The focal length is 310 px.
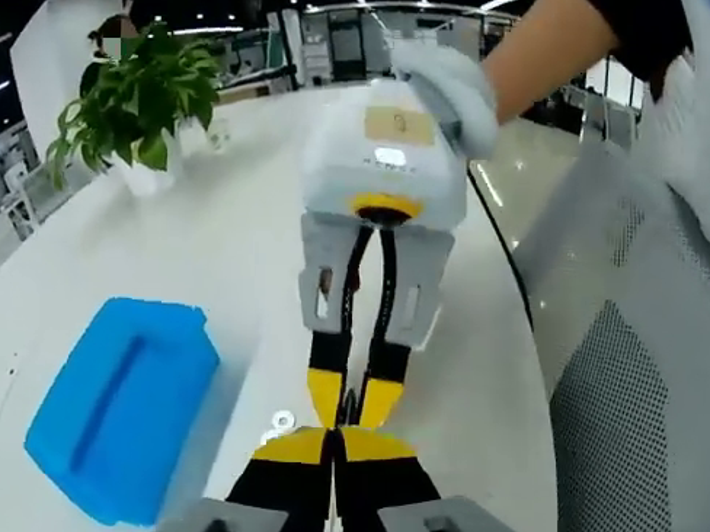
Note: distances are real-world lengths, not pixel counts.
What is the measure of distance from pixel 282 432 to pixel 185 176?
0.602m

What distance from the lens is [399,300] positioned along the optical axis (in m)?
0.164

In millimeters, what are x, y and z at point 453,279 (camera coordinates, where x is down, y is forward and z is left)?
(12, 289, -96)

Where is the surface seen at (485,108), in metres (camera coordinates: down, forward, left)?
(-0.062, 0.101, -0.052)

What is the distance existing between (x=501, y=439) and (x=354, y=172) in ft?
0.620

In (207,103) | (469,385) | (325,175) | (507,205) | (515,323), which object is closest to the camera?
(325,175)

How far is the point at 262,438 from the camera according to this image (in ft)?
0.577

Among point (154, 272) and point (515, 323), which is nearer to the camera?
point (515, 323)

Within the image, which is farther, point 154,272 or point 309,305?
point 154,272

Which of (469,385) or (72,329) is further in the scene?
(72,329)

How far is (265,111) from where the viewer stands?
3.579ft

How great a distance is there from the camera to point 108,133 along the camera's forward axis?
1.172 feet

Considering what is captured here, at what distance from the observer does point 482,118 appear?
4.05 inches

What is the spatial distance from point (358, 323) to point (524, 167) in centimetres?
323.6

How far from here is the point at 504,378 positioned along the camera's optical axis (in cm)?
20.3

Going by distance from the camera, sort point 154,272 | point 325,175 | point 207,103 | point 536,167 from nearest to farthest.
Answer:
1. point 325,175
2. point 154,272
3. point 207,103
4. point 536,167

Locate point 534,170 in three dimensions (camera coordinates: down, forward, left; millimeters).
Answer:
(-1005, 2681, -1862)

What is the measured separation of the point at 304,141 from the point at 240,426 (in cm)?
62.9

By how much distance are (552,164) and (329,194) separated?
373.6 cm

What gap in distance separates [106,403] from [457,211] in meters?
0.300

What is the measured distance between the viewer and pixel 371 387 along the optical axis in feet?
0.526

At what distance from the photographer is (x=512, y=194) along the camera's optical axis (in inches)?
89.99

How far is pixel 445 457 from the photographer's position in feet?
0.532
